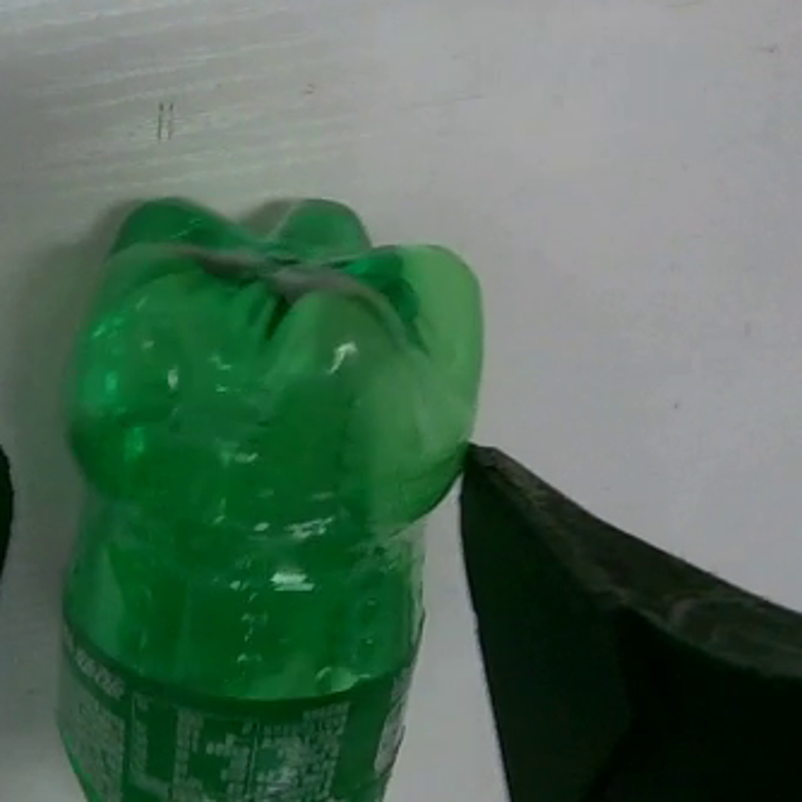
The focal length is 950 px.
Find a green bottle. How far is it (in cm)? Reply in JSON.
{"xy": [274, 385], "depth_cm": 11.9}
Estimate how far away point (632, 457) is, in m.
0.218
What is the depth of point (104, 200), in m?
0.155
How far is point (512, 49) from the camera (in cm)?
16.8
